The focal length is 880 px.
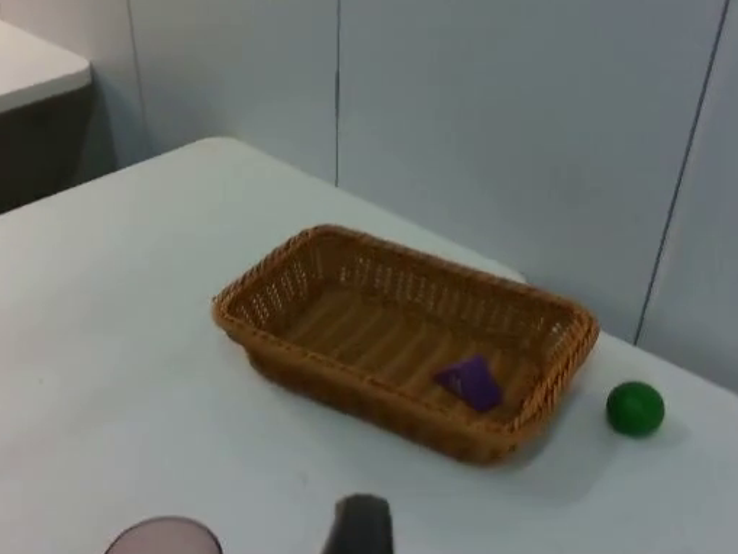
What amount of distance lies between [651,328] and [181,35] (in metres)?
0.717

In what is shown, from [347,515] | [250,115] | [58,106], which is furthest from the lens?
[58,106]

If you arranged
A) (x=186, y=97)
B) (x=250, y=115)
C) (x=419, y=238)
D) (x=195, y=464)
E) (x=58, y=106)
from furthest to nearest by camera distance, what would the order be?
(x=58, y=106), (x=186, y=97), (x=250, y=115), (x=419, y=238), (x=195, y=464)

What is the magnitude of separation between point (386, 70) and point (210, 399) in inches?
16.48

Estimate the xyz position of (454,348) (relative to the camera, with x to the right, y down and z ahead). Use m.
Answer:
(0.078, 0.066, 0.811)

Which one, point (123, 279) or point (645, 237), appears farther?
point (123, 279)

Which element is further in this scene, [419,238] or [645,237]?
[419,238]

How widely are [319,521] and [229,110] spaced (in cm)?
69.4

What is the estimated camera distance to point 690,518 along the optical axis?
66.2 cm

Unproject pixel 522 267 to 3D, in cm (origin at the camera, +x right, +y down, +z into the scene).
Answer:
(16.2, -1.0, 94.2)

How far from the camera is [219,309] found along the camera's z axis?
0.755m

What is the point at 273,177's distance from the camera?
3.637ft

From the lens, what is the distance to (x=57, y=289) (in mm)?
878

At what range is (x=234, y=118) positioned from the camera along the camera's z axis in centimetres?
118.8

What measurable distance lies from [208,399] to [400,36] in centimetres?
43.1

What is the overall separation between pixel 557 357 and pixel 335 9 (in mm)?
475

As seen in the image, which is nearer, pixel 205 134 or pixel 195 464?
pixel 195 464

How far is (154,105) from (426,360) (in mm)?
713

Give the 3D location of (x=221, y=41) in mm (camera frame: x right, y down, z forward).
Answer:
(-188, -299, 1137)

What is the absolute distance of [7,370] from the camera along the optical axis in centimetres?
76.9

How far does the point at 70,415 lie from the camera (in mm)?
723

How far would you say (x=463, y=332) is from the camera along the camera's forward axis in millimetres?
827

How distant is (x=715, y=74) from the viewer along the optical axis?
0.724 m
